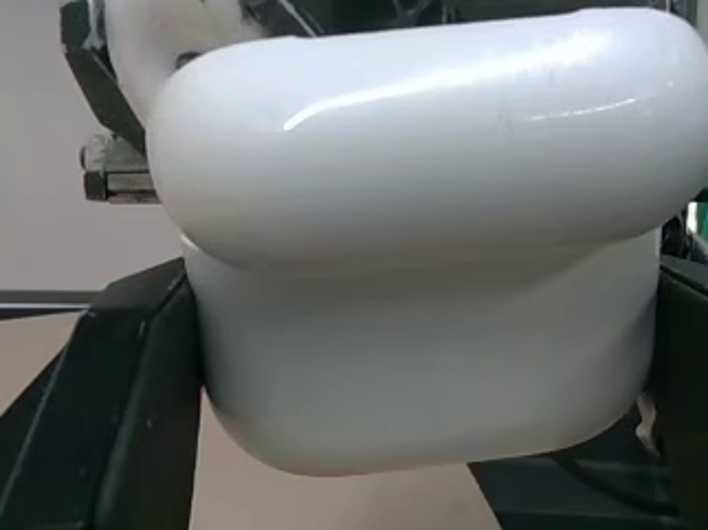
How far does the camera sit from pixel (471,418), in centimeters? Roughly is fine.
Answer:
9 centimeters
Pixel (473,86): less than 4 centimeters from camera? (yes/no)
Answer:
no
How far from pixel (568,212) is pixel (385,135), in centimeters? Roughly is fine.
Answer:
2 centimeters
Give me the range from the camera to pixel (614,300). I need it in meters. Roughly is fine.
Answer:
0.09 meters
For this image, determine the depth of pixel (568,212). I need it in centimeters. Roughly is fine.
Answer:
8 centimeters
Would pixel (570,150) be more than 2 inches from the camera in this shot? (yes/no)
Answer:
yes
